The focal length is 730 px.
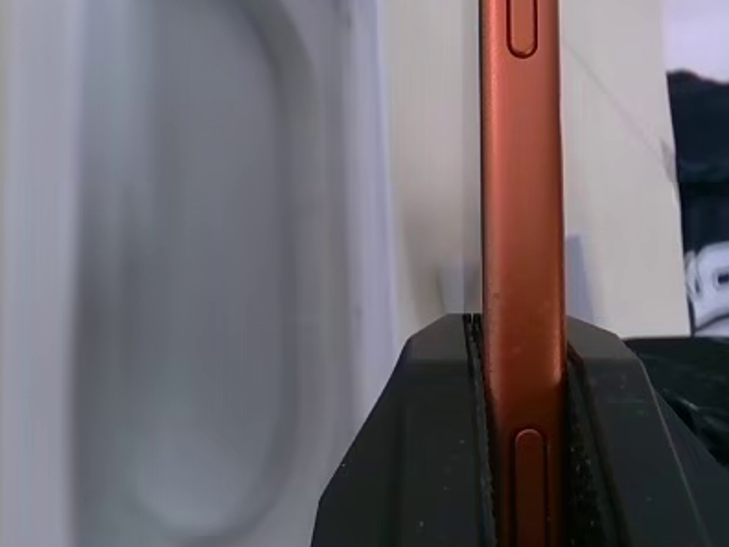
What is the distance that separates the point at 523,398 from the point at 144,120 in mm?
133

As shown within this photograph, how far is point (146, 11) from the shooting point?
17.9 cm

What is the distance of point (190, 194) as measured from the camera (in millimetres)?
187

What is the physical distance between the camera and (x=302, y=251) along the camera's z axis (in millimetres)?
222

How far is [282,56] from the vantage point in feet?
0.727

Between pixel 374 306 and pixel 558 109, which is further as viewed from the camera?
pixel 374 306

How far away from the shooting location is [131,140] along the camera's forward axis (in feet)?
0.562

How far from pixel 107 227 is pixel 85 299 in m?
0.017

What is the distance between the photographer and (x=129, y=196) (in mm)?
169

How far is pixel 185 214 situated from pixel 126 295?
0.029 metres

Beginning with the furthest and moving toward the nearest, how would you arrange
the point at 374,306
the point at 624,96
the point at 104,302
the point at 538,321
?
the point at 624,96 → the point at 374,306 → the point at 104,302 → the point at 538,321

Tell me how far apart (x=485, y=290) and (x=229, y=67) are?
0.490ft

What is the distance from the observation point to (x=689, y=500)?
58 millimetres

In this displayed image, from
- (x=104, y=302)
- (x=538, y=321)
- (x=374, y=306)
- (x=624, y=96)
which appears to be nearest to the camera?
(x=538, y=321)

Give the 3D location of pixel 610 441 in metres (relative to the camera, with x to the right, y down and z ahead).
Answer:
(0.022, 0.015, 0.063)

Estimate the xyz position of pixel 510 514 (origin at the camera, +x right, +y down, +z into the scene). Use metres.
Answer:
(0.014, 0.024, 0.070)

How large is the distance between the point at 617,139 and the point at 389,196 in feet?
1.207

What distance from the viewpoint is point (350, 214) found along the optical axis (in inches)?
9.48

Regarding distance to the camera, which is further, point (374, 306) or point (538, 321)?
point (374, 306)

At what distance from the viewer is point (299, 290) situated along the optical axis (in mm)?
219

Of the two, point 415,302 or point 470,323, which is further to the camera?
point 415,302

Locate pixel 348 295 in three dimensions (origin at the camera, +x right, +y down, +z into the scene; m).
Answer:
(-0.005, 0.007, 0.237)

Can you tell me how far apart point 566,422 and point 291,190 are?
161 mm
